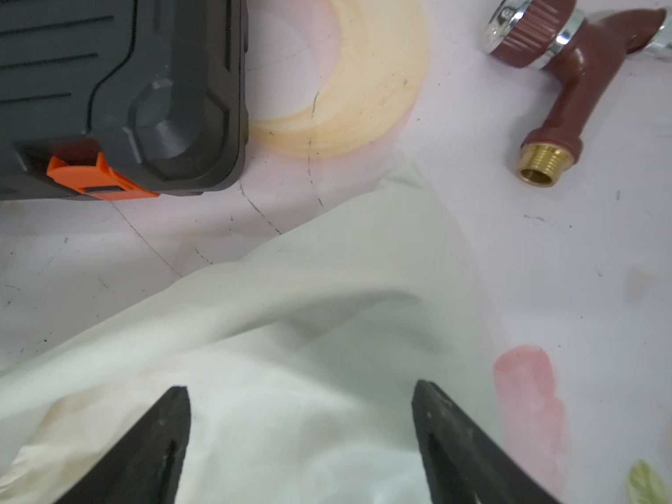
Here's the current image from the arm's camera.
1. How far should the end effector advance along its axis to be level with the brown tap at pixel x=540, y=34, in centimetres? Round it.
Around 13 centimetres.
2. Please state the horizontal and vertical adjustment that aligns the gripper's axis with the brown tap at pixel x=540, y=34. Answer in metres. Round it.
Right 0.13 metres, up 0.11 metres.
